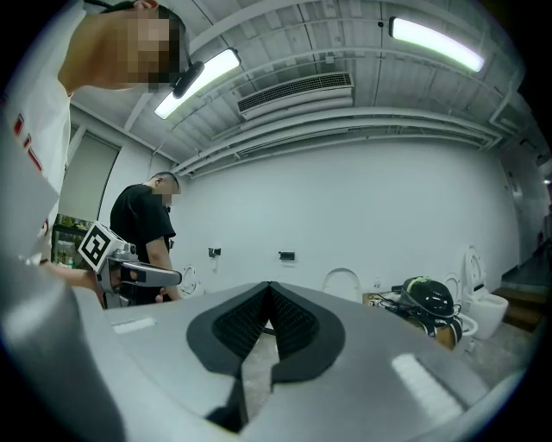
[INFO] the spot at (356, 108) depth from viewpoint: 0.97 meters.
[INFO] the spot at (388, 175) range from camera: 1.19 meters.
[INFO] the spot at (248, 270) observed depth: 1.66 meters.
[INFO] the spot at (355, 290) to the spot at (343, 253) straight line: 0.42 meters.
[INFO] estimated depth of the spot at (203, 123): 1.56 meters.
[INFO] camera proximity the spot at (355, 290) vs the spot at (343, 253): The spot at (355, 290).
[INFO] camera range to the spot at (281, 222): 1.60 meters.
